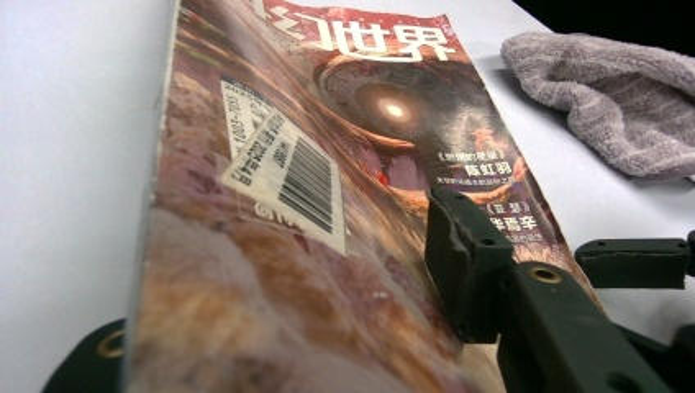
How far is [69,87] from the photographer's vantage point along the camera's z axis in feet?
0.475

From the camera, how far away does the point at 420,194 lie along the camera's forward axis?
175 millimetres

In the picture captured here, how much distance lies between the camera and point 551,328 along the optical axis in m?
0.057

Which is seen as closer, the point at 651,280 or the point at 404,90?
the point at 651,280

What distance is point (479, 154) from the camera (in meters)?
0.196

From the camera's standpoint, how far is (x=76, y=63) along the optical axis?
0.154 metres

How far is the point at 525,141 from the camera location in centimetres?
24.4

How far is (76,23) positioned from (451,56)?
21.6 centimetres

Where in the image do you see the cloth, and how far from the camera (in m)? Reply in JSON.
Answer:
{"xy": [605, 90], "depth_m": 0.264}

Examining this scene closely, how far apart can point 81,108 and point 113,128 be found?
0.016m

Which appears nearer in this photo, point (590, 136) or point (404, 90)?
point (404, 90)

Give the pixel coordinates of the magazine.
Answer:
(328,123)

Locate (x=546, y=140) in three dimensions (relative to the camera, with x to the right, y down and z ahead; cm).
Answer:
(14.4, -4.1, 25.6)

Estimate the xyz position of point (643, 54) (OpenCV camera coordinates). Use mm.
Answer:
(201, -97, 241)

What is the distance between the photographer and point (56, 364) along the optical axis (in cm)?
8.9

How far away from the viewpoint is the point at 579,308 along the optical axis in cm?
6.1

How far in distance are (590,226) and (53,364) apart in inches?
9.71

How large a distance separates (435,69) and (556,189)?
0.108m

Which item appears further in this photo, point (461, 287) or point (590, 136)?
point (590, 136)
